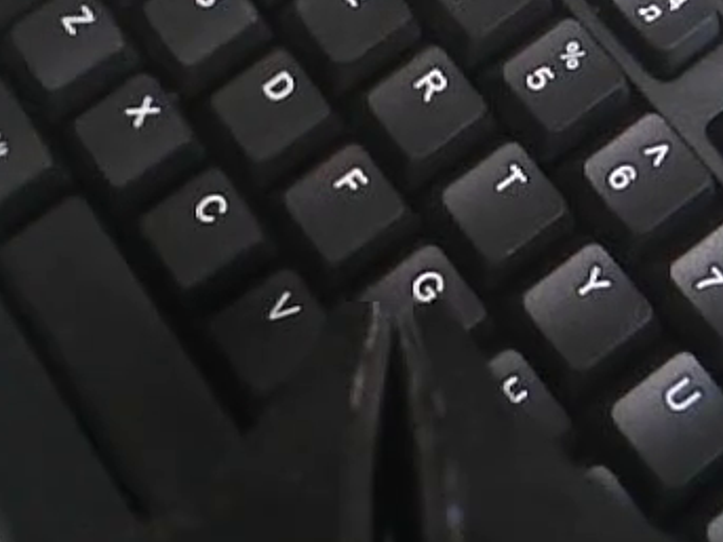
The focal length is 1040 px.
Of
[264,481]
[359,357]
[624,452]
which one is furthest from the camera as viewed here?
[624,452]

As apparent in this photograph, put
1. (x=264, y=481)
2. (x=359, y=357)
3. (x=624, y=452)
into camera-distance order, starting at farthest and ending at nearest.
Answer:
(x=624, y=452), (x=359, y=357), (x=264, y=481)

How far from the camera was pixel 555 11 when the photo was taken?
0.517ft

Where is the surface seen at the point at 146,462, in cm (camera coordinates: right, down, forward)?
(-3.0, 2.7, 15.3)

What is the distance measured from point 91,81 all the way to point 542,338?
3.11 inches

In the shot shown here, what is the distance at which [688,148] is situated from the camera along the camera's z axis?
0.494 feet

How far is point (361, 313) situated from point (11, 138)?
0.075m

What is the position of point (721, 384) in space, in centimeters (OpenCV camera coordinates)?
(5.0, 1.6, 14.8)

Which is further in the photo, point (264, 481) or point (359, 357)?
point (359, 357)

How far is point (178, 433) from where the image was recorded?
152 mm

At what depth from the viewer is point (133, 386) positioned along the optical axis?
15.4cm

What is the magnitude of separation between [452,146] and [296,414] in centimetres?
7.3

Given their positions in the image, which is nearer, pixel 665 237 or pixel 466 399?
pixel 466 399

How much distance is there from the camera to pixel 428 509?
0.253ft

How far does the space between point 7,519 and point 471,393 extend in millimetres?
91

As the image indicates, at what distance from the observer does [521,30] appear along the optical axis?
0.513 ft

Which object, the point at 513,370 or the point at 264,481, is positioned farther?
the point at 513,370

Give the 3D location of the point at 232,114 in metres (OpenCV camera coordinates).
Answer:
(-0.020, -0.024, 0.157)

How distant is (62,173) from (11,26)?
0.026 m

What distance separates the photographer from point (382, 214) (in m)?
0.153

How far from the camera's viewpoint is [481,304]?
15.0 cm

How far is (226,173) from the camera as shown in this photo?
0.517 ft
